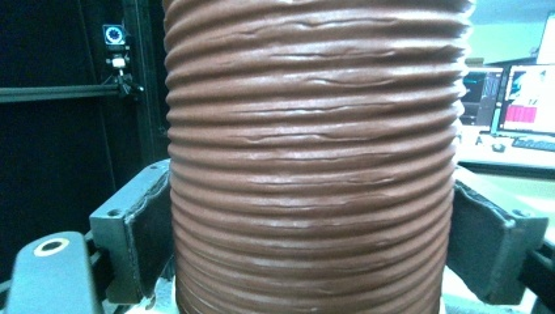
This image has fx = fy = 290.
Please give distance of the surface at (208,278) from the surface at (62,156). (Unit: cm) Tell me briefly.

The distance is about 117.6 centimetres.

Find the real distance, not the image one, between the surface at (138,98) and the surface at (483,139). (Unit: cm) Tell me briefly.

Roughly 173.1 centimetres in a straight line.

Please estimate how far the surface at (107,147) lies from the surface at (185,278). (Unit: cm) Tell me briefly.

approx 127.0 centimetres

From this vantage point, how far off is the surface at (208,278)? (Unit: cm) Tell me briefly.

That's 6.2 centimetres.

